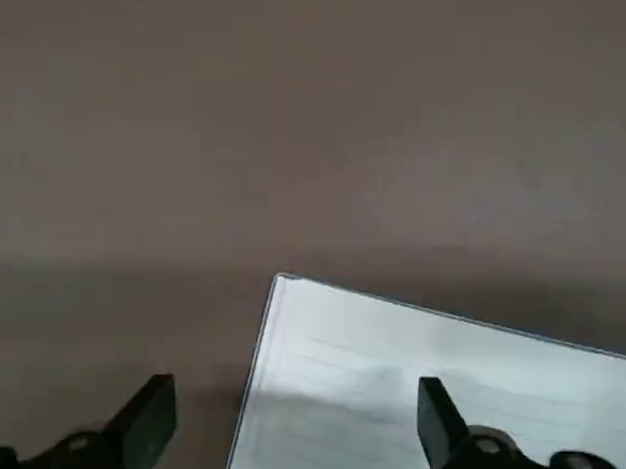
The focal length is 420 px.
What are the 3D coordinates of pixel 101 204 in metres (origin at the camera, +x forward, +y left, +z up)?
(0.176, 0.089, 0.013)

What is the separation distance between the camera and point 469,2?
0.183 meters

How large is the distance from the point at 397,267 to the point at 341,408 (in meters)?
0.063

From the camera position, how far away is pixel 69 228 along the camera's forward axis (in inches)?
6.90

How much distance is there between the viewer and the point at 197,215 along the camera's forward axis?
17.7cm

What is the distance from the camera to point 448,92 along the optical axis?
18.1cm

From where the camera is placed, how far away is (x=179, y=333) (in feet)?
0.573

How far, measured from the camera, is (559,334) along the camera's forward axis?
177mm

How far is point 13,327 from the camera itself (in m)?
0.173

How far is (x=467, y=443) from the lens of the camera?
95mm

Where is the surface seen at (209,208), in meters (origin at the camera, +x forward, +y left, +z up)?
(0.177, 0.044, 0.011)

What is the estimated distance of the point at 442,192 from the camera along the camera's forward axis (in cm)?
17.9

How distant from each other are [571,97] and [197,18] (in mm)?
167

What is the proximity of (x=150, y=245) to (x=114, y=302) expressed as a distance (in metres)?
0.028

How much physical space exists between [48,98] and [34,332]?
0.099m

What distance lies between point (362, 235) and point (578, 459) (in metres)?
0.109

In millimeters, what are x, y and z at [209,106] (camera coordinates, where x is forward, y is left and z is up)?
(179, 44, 55)

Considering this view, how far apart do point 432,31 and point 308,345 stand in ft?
0.478
